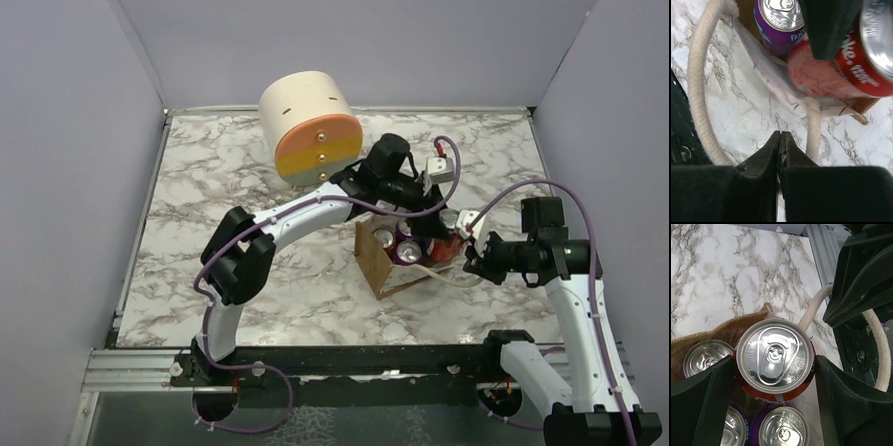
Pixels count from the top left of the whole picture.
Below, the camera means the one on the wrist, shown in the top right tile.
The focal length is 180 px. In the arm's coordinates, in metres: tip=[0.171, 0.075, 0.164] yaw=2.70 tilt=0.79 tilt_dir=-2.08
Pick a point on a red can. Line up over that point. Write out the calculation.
Red can: pixel (858, 55)
Spot straight below the gripper: (778, 113)
Error right in the picture ≈ 0.035 m
Error up in the picture ≈ 0.051 m
Picture right, in the arm's axes = (cos(yaw), sin(yaw)) = (cos(2.70), sin(2.70)) = (-0.904, 0.427)
Picture up, in the arm's axes = (-sin(yaw), cos(yaw)) = (-0.427, -0.904)
Move = error right × picture right + error up × picture up = 0.035 × (-0.904, 0.427) + 0.051 × (-0.427, -0.904) = (-0.053, -0.031) m
Target = tip + move = (0.171, 0.075) + (-0.053, -0.031) = (0.118, 0.044) m
Distance to move = √((-0.053)² + (-0.031)²) = 0.061 m
Lined up before moving (within 0.02 m)? 0.061 ≥ 0.02, so no
